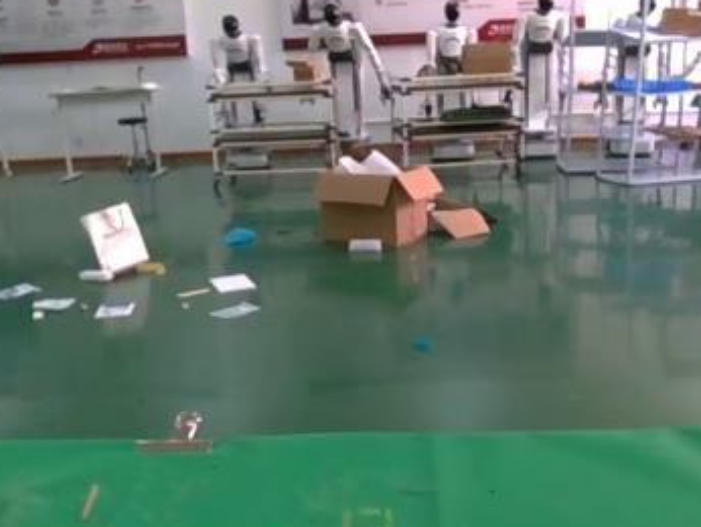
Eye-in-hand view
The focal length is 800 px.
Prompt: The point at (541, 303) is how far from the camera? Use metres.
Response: 3.738

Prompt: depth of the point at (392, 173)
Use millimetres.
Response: 4282

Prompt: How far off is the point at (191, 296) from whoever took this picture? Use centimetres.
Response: 396.7

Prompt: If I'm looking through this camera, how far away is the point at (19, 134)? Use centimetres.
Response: 739.8

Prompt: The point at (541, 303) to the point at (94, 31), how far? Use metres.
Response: 5.197

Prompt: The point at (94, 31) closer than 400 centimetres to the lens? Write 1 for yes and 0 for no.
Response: 0

